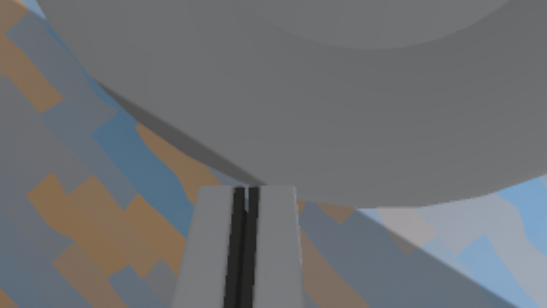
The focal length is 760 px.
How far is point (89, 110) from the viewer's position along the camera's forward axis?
251mm

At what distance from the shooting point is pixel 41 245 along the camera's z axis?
0.276m

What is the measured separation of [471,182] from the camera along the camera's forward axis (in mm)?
214

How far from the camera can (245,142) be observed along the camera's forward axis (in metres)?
0.226

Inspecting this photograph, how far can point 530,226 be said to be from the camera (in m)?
0.232

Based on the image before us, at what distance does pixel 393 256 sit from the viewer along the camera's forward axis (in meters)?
0.247

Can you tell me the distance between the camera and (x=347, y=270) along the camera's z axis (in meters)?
0.252
